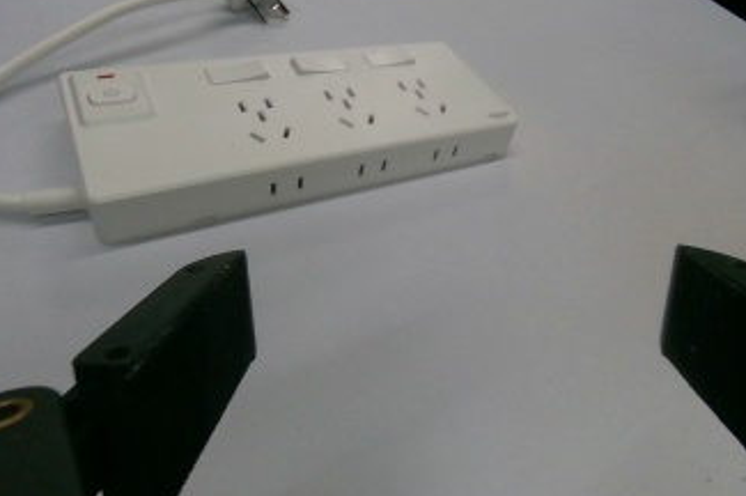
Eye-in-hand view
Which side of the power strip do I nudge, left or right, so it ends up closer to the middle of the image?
Left.
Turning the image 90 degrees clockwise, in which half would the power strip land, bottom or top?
Top.
